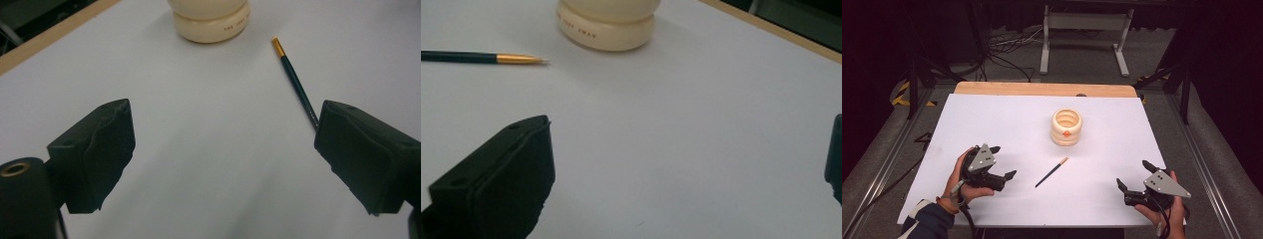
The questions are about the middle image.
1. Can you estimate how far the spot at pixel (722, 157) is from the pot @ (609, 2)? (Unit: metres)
0.163 m.
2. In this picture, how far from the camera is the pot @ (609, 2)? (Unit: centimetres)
26.0 cm.
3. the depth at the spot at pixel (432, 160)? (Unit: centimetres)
18.8 cm.
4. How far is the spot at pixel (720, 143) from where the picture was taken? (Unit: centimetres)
23.7 cm.
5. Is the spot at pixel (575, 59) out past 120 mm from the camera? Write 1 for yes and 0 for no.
1
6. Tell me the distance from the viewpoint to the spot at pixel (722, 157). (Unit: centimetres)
22.6 cm.
